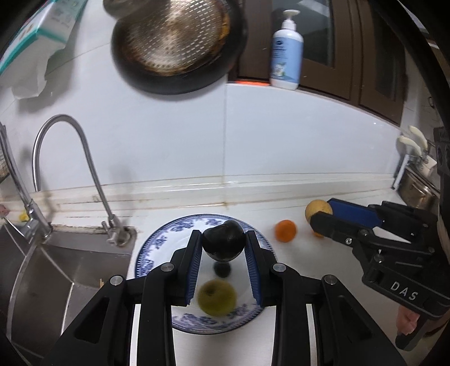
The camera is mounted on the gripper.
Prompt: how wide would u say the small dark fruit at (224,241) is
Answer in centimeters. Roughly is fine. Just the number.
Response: 3

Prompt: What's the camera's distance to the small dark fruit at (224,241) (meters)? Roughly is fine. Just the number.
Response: 0.11

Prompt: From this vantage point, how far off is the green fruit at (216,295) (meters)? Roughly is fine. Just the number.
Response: 0.17

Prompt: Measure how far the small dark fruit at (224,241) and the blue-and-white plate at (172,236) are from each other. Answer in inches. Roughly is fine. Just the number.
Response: 8

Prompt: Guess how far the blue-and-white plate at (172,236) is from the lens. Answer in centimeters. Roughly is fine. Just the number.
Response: 28

